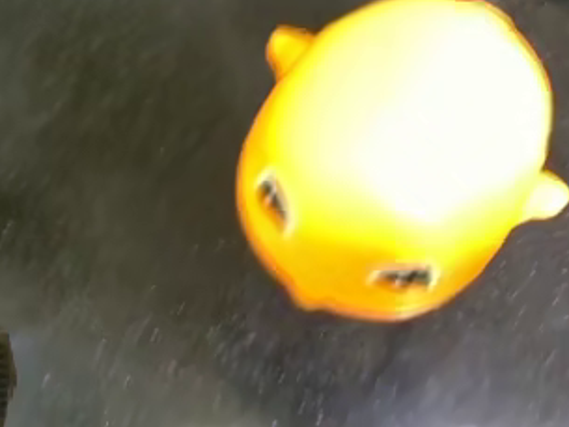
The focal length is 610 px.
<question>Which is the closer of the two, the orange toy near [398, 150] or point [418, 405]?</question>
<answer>That would be the orange toy near [398, 150].</answer>
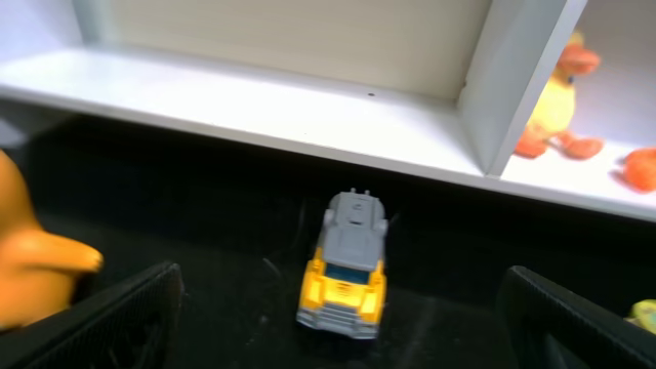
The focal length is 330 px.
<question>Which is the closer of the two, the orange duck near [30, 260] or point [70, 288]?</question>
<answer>That would be the orange duck near [30, 260].</answer>
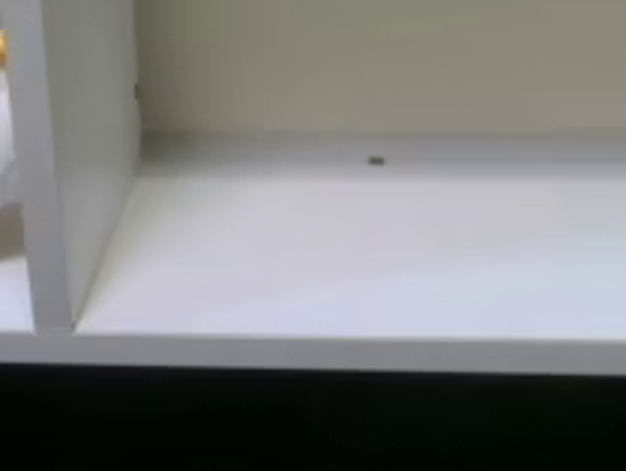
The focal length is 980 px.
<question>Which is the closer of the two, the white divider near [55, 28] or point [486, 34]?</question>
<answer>That would be the white divider near [55, 28].</answer>
